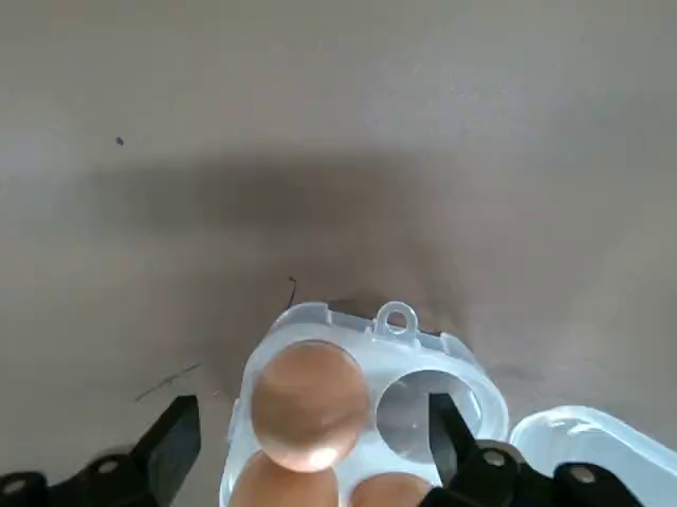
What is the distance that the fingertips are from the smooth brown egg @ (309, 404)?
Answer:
~0.8in
